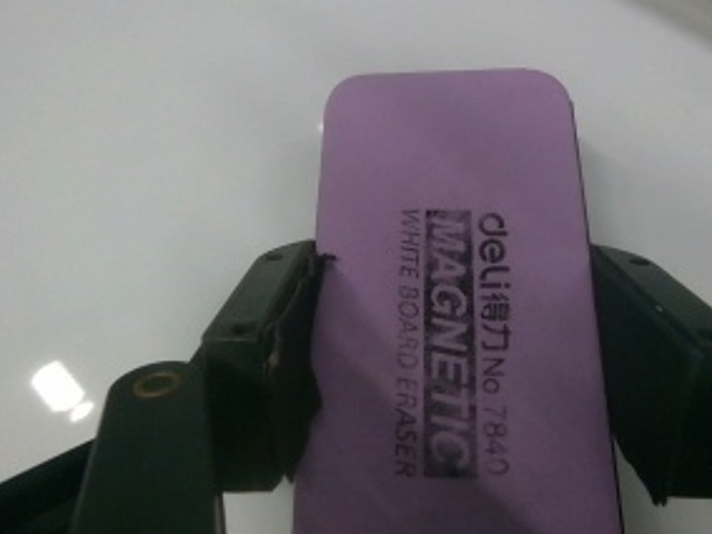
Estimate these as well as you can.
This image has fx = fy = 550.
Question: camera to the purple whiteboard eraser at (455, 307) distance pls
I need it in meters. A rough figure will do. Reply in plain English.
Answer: Measured from the camera, the purple whiteboard eraser at (455, 307) is 0.08 m away.

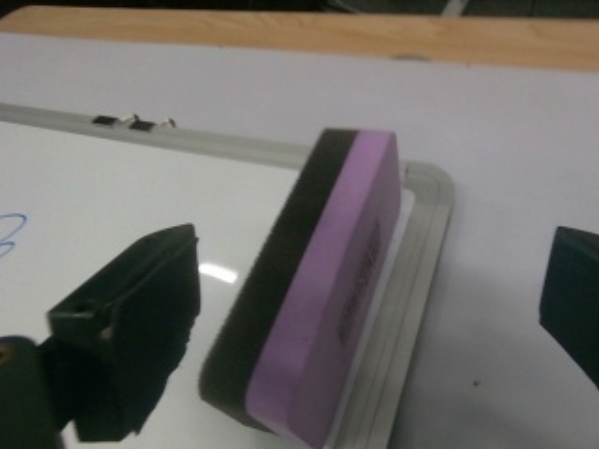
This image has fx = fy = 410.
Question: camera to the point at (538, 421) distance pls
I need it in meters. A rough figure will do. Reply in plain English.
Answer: Measured from the camera, the point at (538, 421) is 0.13 m away.

